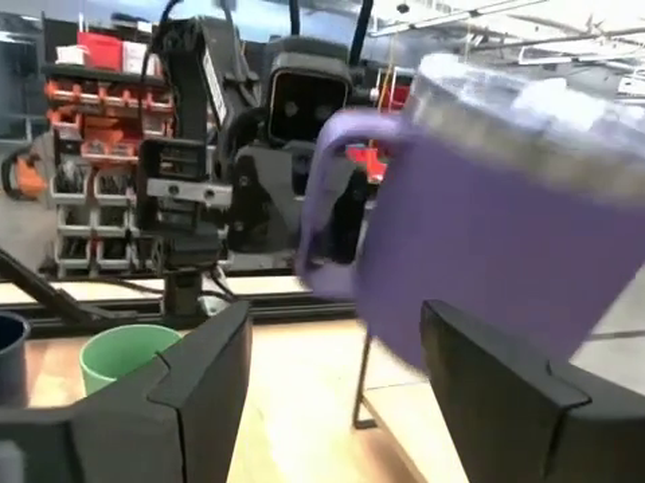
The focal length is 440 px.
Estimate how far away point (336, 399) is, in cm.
51.7
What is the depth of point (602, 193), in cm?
12.2
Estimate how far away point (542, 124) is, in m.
0.121
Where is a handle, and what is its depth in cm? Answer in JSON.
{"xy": [352, 126], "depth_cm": 15.6}
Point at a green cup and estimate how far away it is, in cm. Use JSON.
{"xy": [122, 348], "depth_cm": 38.4}
